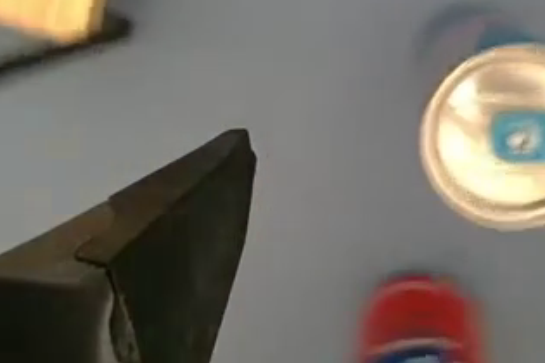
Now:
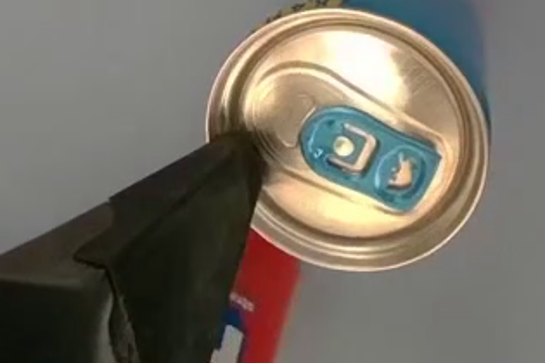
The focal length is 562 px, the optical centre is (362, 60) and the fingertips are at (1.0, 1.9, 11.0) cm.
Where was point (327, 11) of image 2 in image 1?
[459, 69]
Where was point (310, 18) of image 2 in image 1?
[451, 79]
